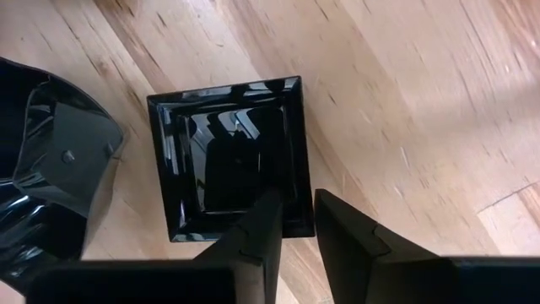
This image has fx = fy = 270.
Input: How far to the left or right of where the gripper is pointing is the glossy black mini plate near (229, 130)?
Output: 2.8 cm left.
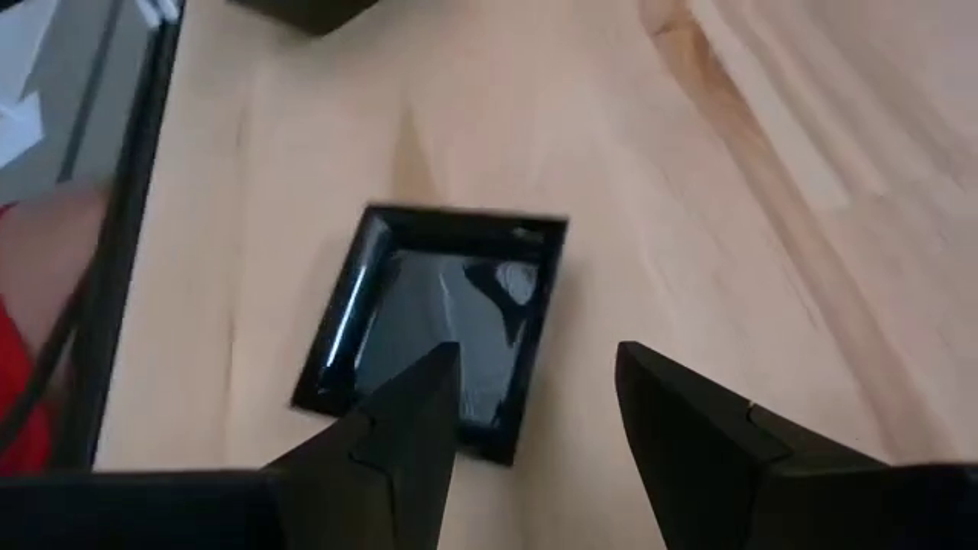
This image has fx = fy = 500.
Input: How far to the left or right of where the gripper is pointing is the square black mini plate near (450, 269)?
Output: 2.4 cm left.
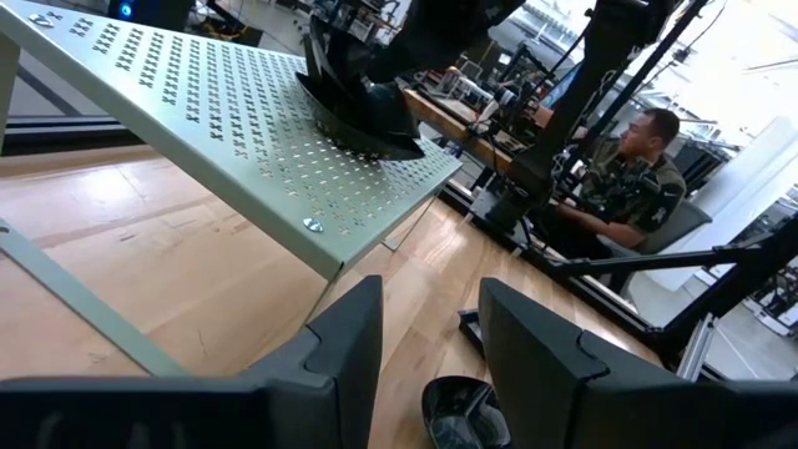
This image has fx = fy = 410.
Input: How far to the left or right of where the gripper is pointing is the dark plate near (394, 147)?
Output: 1.6 cm left.
